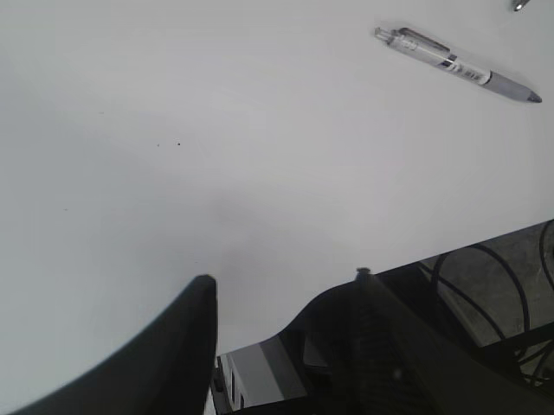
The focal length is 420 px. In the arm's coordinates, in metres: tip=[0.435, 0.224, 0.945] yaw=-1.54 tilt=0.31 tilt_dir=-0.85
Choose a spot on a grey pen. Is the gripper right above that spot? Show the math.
Grey pen: at (404, 41)
Spot straight below the gripper: (220, 195)
Gap right in the image ≈ 0.127 m
Gap up in the image ≈ 0.104 m
Image right, in the arm's axes = (cos(yaw), sin(yaw)) = (cos(-1.54), sin(-1.54)) = (0.031, -1.000)
Image up, in the arm's axes = (-sin(yaw), cos(yaw)) = (1.000, 0.031)
Move = gap right · image right + gap up · image up = 0.127 · (0.031, -1.000) + 0.104 · (1.000, 0.031) = (0.108, -0.124) m
Goal = tip + move = (0.435, 0.224) + (0.108, -0.124) = (0.543, 0.100) m
Distance to move = √(0.108² + (-0.124)²) = 0.164 m
Lined up (within 0.02 m)? 0.164 ≥ 0.02, so no
